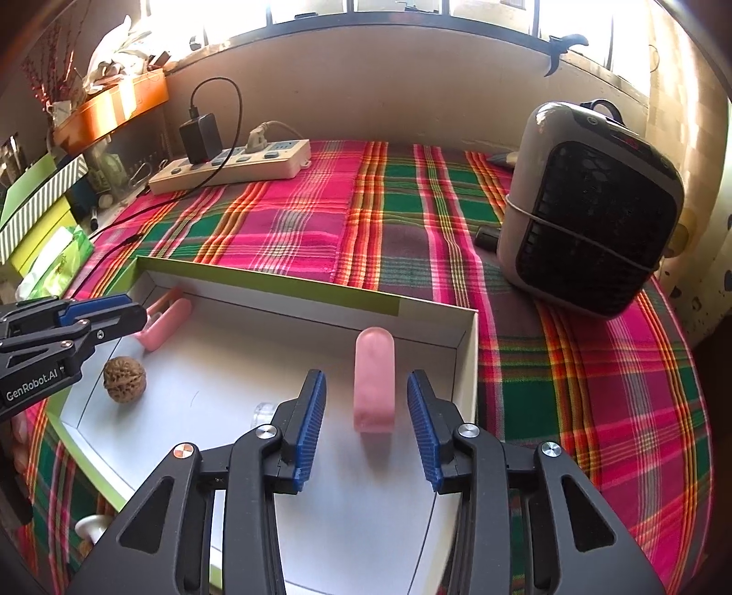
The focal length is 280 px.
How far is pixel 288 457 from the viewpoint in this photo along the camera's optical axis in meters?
0.070

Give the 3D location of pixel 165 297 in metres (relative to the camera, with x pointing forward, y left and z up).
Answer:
(0.168, 0.143, 0.007)

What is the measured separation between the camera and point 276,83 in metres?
0.341

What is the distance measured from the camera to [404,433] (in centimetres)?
12.5

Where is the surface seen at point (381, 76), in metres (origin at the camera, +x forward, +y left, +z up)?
(0.315, -0.027, 0.344)

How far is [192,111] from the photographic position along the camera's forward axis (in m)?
0.263

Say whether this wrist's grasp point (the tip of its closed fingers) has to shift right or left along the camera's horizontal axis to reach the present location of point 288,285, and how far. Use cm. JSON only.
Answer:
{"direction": "left", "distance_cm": 4.0}

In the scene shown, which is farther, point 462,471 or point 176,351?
point 176,351

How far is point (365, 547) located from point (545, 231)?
0.612 feet

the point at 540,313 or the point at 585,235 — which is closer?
the point at 585,235

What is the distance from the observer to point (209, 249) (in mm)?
218

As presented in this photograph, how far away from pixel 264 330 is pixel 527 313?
0.171 meters

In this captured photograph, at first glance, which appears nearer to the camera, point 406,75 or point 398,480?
point 398,480

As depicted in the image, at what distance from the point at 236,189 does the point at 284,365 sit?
24.3 centimetres

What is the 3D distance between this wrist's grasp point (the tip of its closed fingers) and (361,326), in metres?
0.037

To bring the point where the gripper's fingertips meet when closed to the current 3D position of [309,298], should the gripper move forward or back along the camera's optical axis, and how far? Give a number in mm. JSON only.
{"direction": "forward", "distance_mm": 20}

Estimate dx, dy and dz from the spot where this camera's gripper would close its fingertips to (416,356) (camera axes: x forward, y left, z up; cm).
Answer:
(2.0, -2.7, 1.0)

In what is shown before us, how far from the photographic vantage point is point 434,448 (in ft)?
0.233

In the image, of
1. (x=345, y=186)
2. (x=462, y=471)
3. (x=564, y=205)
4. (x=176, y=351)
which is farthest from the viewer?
(x=345, y=186)

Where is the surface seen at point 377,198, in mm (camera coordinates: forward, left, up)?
(260, -13, 106)

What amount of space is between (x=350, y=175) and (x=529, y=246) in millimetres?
218

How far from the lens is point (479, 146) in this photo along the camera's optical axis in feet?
1.187

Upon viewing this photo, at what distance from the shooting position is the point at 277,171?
289 millimetres

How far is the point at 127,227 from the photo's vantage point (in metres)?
0.271

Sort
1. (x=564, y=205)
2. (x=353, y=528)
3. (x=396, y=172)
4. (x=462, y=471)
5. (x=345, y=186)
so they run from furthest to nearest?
(x=396, y=172), (x=345, y=186), (x=564, y=205), (x=353, y=528), (x=462, y=471)

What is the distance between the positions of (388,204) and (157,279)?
0.704 feet

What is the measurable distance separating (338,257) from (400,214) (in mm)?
79
